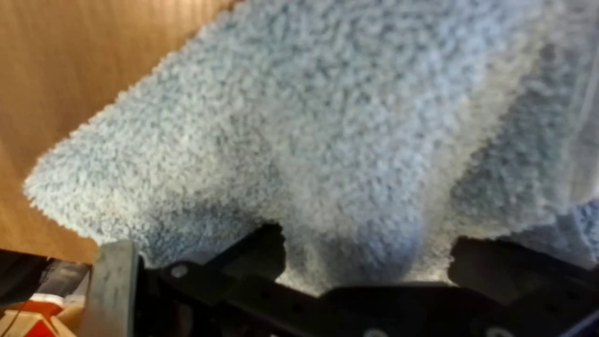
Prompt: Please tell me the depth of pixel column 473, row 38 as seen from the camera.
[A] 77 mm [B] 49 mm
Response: A

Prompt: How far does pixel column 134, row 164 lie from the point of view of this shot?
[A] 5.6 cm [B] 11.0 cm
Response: B

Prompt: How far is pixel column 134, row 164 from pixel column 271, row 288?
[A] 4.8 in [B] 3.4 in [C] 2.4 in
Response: C

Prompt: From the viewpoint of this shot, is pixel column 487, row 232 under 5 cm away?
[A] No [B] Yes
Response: A

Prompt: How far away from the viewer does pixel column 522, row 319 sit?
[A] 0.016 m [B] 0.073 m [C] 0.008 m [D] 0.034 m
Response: B

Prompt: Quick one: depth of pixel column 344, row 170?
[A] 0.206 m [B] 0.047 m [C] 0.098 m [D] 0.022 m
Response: C

